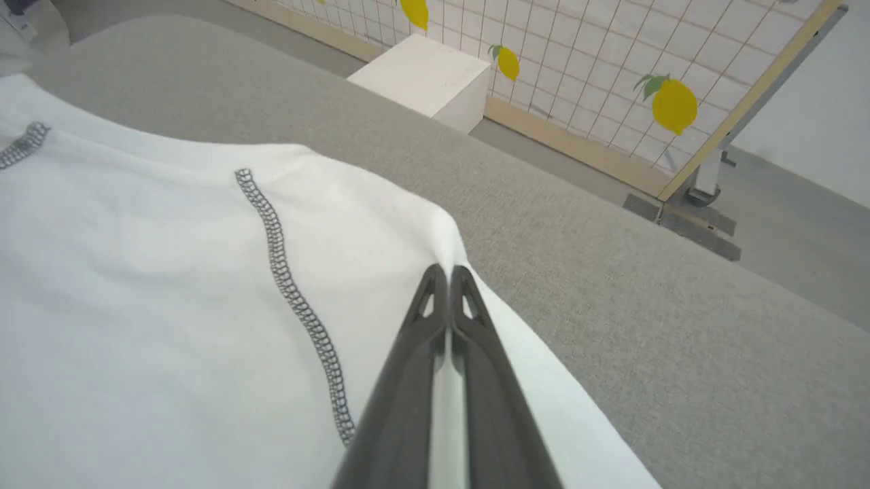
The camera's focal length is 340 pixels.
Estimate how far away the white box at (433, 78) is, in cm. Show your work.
Actual size ≈ 26.4 cm
Endpoints: (381, 55), (485, 102)
Size in the image = √((485 − 381)² + (102 − 55)²) = 114 px
Depth = focal length × actual size ÷ size in the image = 340 × 26.4 ÷ 114 = 78.7 cm
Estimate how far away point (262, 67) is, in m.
0.36
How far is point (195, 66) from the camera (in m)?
0.35
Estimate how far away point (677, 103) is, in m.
0.59
